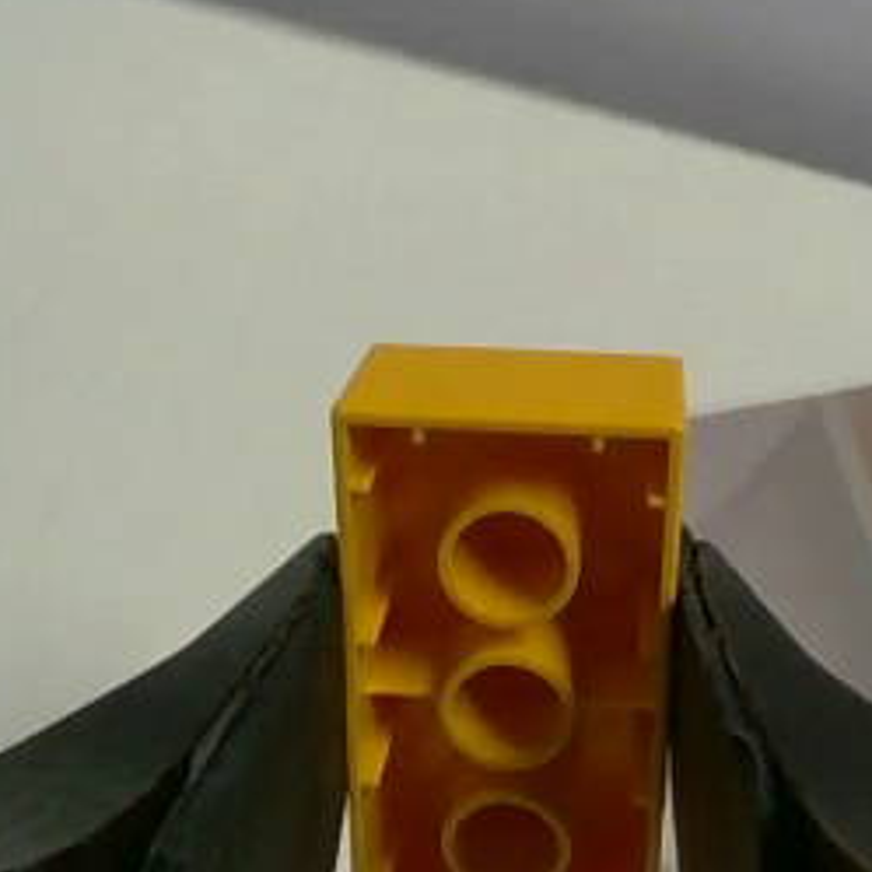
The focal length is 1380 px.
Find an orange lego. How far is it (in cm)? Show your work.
Pixel: (506, 478)
Edge pixels: (348, 656), (662, 670)
Size in pixels = √((662 − 348)² + (670 − 656)²) = 314 px
Real size ≈ 3.0 cm
Depth = focal length × real size ÷ size in pixels = 1380 × 3.0 ÷ 314 = 13.2 cm
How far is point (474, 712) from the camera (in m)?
0.13
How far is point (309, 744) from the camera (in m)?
0.12
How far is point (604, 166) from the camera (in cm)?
45.2
